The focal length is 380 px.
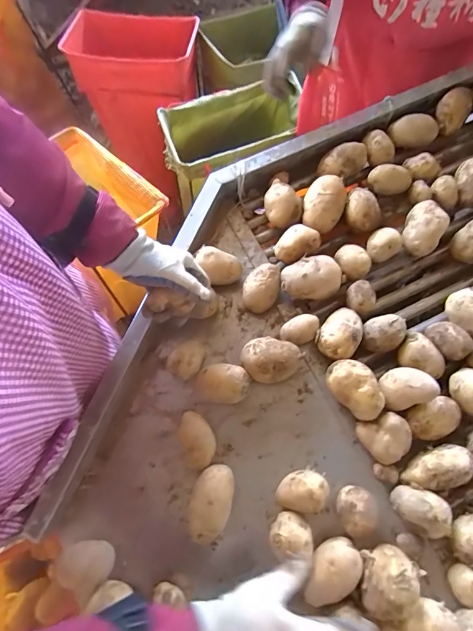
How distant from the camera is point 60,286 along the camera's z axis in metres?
0.364

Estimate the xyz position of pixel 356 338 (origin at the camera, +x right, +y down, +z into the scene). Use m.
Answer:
(0.165, 0.031, 0.519)

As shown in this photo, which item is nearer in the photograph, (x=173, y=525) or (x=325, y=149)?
(x=173, y=525)

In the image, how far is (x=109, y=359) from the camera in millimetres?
524

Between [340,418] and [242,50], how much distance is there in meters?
1.199

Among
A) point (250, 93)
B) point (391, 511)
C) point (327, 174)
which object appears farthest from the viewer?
point (250, 93)

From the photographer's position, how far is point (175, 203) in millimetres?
1285

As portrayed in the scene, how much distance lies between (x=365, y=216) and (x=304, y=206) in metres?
0.093

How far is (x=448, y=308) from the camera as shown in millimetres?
552

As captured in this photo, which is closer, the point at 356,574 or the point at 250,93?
the point at 356,574

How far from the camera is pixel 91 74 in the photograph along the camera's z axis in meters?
1.035

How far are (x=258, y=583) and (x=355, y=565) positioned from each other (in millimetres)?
131

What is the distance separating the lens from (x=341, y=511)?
18.89 inches

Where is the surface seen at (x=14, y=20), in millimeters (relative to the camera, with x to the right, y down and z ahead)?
(-653, -865, 1104)

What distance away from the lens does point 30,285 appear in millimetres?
329

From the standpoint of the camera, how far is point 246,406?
559 mm

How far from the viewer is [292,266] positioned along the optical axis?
0.559 meters

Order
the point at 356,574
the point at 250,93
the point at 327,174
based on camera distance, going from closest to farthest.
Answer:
the point at 356,574 < the point at 327,174 < the point at 250,93

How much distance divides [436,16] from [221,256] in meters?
0.564

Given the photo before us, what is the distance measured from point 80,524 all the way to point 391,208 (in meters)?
0.682

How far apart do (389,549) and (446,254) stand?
1.439 ft

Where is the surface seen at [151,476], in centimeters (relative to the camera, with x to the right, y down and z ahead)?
(-12.0, 22.7, 53.0)
